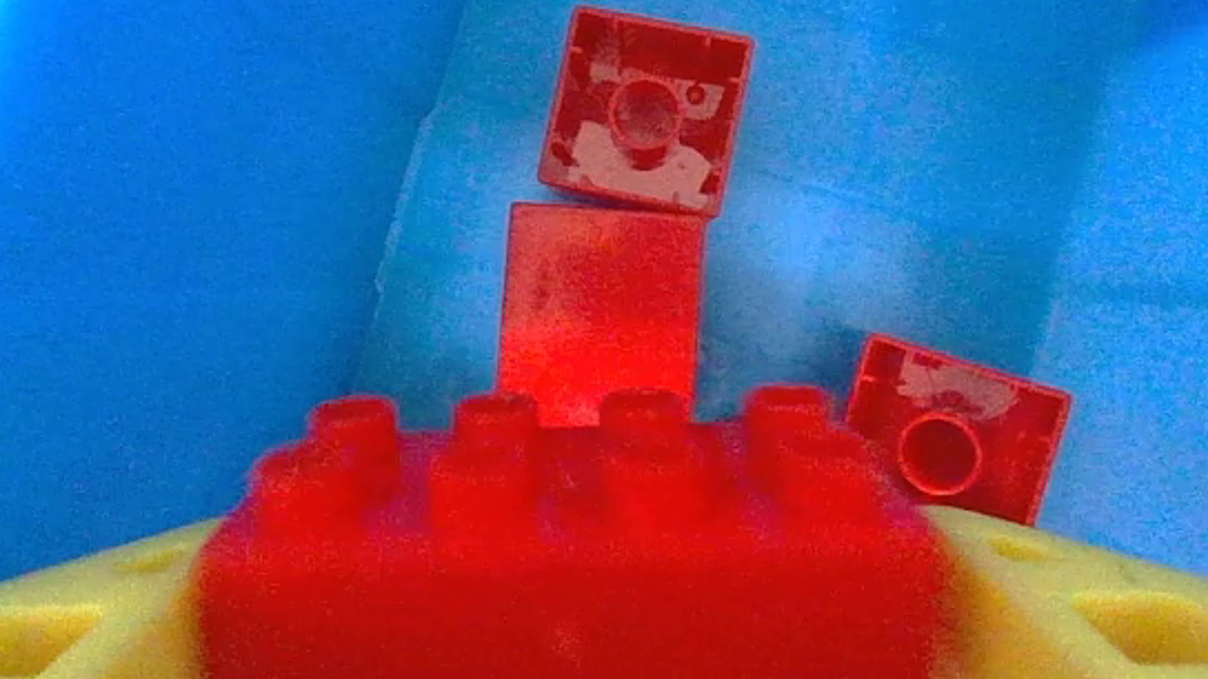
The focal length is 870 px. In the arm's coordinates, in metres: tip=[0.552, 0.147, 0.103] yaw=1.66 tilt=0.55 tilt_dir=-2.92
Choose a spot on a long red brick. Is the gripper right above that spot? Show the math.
Long red brick: pixel (574, 560)
Spot straight below the gripper: (585, 555)
Error right in the image ~ 0.001 m
Error up in the image ~ 0.006 m
Image right, in the arm's axes = (cos(yaw), sin(yaw)) = (cos(1.66), sin(1.66)) = (-0.089, 0.996)
Image up, in the arm's axes = (-sin(yaw), cos(yaw)) = (-0.996, -0.089)
Move = error right * image right + error up * image up = 0.001 * (-0.089, 0.996) + 0.006 * (-0.996, -0.089) = (-0.006, 0.000) m
Target = tip + move = (0.552, 0.147) + (-0.006, 0.000) = (0.546, 0.147) m
Length of the move = sqrt((-0.006)**2 + 0.000**2) = 0.006 m
Lined up (within 0.02 m)? 0.006 < 0.02, so yes
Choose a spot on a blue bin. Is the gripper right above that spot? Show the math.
Blue bin: pixel (152, 92)
Spot straight below the gripper: (585, 555)
Error right in the image ~ -0.048 m
Error up in the image ~ 0.051 m
Image right, in the arm's axes = (cos(yaw), sin(yaw)) = (cos(1.66), sin(1.66)) = (-0.089, 0.996)
Image up, in the arm's axes = (-sin(yaw), cos(yaw)) = (-0.996, -0.089)
Move = error right * image right + error up * image up = -0.048 * (-0.089, 0.996) + 0.051 * (-0.996, -0.089) = (-0.047, -0.052) m
Target = tip + move = (0.552, 0.147) + (-0.047, -0.052) = (0.505, 0.095) m
Length of the move = sqrt((-0.047)**2 + (-0.052)**2) = 0.070 m
Lined up (within 0.02 m)? 0.070 >= 0.02, so no
